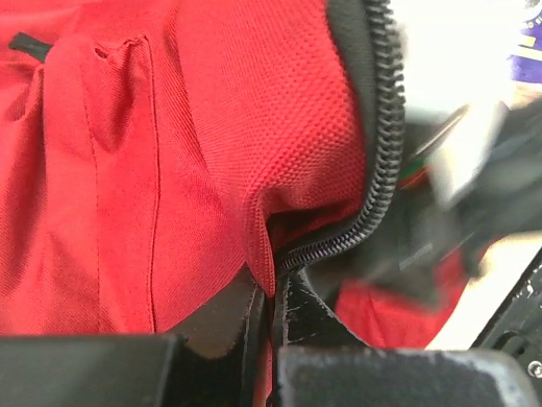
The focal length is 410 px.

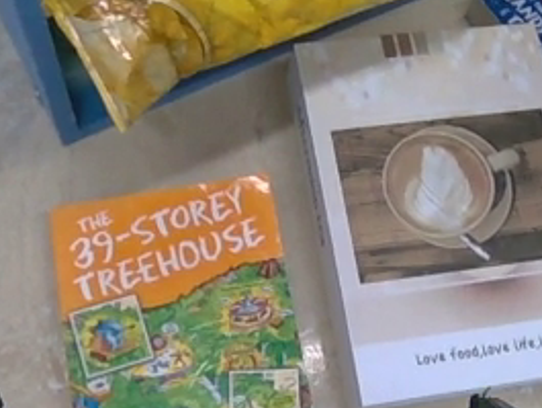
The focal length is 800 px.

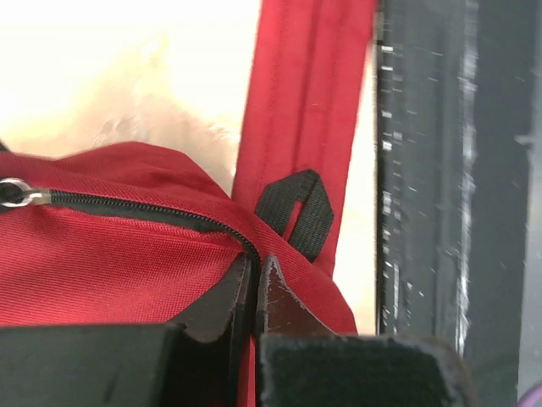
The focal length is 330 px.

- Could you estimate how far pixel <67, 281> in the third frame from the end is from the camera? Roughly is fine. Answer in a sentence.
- The depth of pixel <67, 281> in the third frame from the end is 238 millimetres.
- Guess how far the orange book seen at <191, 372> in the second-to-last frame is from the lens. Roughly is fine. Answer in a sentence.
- In camera coordinates, the orange book seen at <191, 372> in the second-to-last frame has a depth of 432 millimetres.
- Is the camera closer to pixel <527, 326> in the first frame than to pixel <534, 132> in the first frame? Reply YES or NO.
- NO
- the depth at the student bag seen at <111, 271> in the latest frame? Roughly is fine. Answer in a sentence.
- Relative to the camera, the student bag seen at <111, 271> in the latest frame sits at a depth of 148 millimetres.
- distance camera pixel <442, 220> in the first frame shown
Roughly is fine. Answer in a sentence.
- Seen from the camera, pixel <442, 220> in the first frame shown lies at a depth of 135 millimetres.
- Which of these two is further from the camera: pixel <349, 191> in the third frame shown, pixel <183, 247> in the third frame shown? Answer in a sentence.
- Of pixel <349, 191> in the third frame shown and pixel <183, 247> in the third frame shown, the more remote from the camera is pixel <349, 191> in the third frame shown.
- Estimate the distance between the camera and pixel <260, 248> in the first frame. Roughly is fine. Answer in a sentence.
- In camera coordinates, pixel <260, 248> in the first frame has a depth of 103 millimetres.
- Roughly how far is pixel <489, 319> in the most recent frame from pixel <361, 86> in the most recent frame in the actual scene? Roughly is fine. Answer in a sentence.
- Going straight from pixel <489, 319> in the most recent frame to pixel <361, 86> in the most recent frame covers 213 millimetres.
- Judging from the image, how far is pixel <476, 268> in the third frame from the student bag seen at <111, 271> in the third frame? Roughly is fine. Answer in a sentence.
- The estimated distance from the student bag seen at <111, 271> in the third frame to pixel <476, 268> in the third frame is 259 millimetres.
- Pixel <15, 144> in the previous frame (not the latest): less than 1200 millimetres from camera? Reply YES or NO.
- YES
